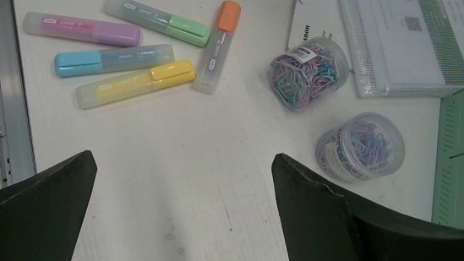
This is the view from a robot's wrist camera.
If the camera image is displayed rotated a half-turn, which side, left or right, would the blue highlighter at pixel 100,61 be on relative to the orange-capped marker at pixel 207,79?
right
Exchanging the pink highlighter at pixel 118,35 with the orange-capped marker at pixel 207,79, does the pink highlighter at pixel 118,35 travel toward the image's right or left side?
right
If the gripper swept sideways toward the pink highlighter at pixel 118,35, which of its sides, left or right, would the gripper reach last, as seen from the camera?
left
